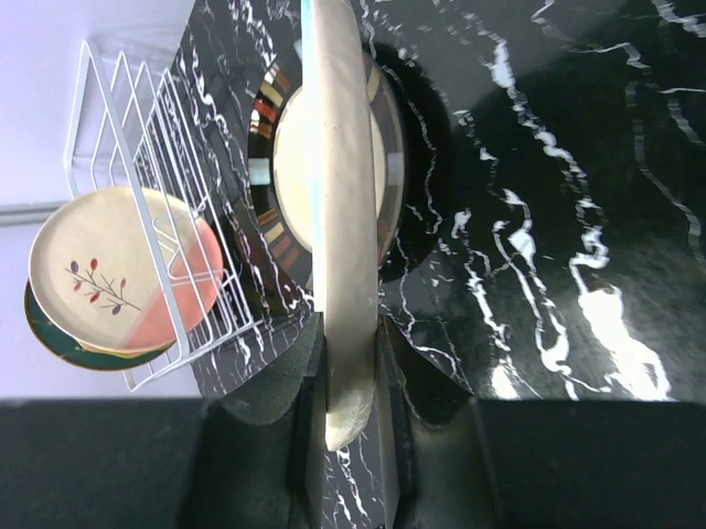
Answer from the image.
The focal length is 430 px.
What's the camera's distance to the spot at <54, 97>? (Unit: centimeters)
Around 58.4 centimeters.
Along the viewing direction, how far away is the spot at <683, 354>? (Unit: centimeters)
Around 22.3 centimeters.
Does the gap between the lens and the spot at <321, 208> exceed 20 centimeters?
No.
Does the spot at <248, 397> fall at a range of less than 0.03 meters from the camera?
No.
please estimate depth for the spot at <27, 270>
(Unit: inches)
Around 30.0 inches.
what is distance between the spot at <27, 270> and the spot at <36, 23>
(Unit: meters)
Around 0.458 meters.
